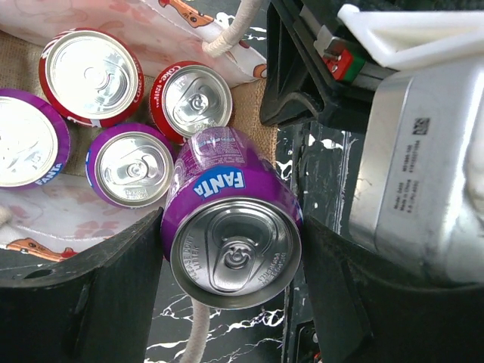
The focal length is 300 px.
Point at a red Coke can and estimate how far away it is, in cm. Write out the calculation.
Location: (89, 72)
Edge pixels: (57, 110), (124, 43)
Size in pixels = sqrt((124 - 57)^2 + (110 - 43)^2) = 95 px
Physical size: about 6.0 cm
Depth = focal length * physical size / size in pixels = 300 * 6.0 / 95 = 18.9 cm
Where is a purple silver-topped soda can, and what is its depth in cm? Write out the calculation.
Location: (34, 132)
Edge pixels: (35, 96), (35, 186)
Size in pixels = 186 - 96 = 90 px
Physical size: about 5.7 cm
Depth = focal length * physical size / size in pixels = 300 * 5.7 / 90 = 19.0 cm
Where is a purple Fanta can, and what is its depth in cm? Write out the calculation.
Location: (232, 218)
Edge pixels: (163, 216), (301, 219)
Size in pixels = sqrt((301 - 163)^2 + (219 - 216)^2) = 138 px
Physical size: about 5.7 cm
Depth = focal length * physical size / size in pixels = 300 * 5.7 / 138 = 12.4 cm
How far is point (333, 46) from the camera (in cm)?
8.4
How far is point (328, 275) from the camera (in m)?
0.075
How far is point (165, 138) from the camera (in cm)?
21.6
